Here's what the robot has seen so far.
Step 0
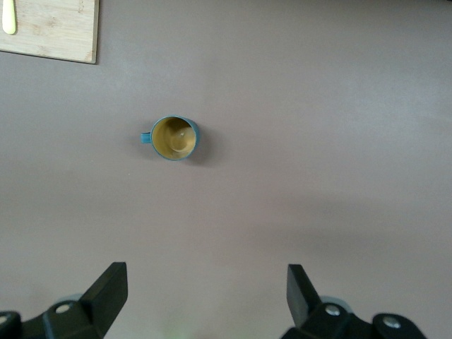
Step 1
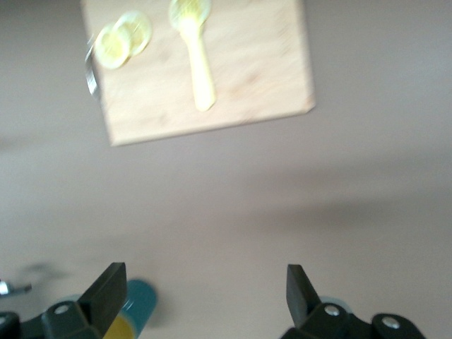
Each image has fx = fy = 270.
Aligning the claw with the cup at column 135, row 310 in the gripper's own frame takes 13.9 cm to the left and 20.6 cm down.
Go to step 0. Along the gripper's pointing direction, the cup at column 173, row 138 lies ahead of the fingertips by 42.7 cm.
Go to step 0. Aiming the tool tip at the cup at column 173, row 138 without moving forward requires 10.0 cm to the left and 7.8 cm up.
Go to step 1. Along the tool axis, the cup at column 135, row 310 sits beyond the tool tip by 26.6 cm.
